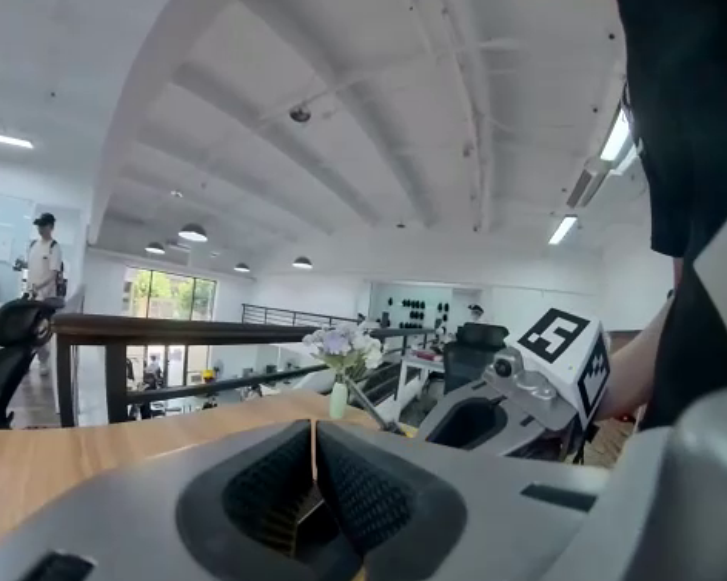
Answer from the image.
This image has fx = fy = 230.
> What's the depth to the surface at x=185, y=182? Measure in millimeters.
about 3620 mm
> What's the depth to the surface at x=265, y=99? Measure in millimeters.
about 2418 mm
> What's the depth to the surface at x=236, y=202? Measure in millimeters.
about 4596 mm
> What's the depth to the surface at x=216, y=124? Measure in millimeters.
about 2583 mm
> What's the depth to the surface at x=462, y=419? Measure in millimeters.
about 211 mm
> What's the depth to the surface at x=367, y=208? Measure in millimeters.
about 5233 mm
